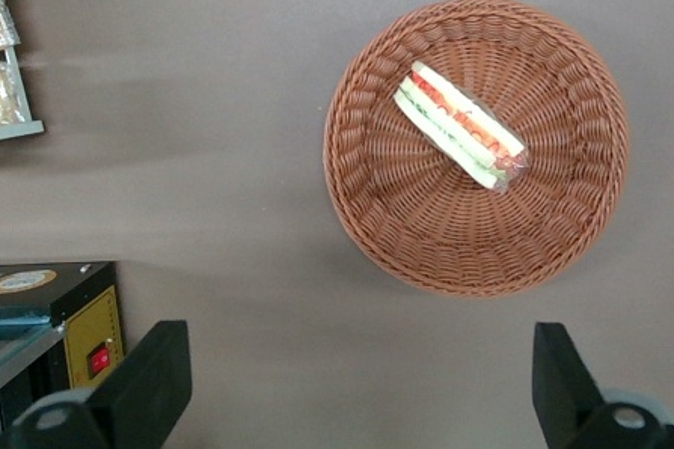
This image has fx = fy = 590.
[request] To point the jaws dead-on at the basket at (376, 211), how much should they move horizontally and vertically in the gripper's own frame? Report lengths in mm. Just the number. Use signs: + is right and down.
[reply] (-20, +91)
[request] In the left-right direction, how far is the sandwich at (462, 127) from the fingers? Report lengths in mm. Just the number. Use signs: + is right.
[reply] +61
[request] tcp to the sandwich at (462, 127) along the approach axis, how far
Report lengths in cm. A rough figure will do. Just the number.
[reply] 36
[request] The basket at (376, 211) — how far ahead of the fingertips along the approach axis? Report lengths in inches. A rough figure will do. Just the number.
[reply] 17
